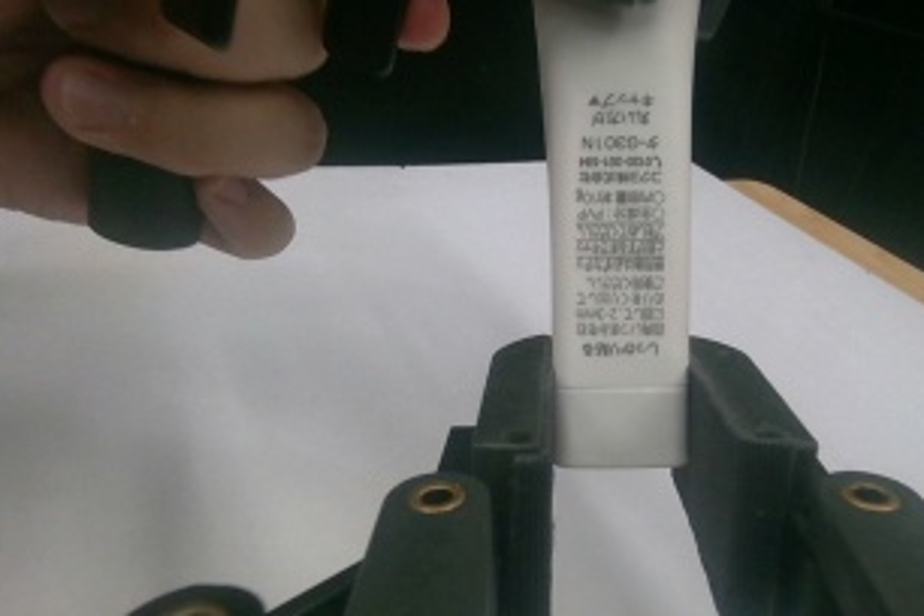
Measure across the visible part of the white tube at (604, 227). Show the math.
True size ≈ 1.8 cm
Edges: (554, 227), (686, 227)
Size in the image = 686 - 554 = 132 px
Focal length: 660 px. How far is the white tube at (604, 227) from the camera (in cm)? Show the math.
Depth = focal length * true size / size in the image = 660 * 1.8 / 132 = 9.0 cm
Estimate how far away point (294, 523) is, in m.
0.194
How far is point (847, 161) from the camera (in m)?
1.337
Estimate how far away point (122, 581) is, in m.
0.171
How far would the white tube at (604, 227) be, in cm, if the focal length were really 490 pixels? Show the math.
Depth = focal length * true size / size in the image = 490 * 1.8 / 132 = 6.7 cm
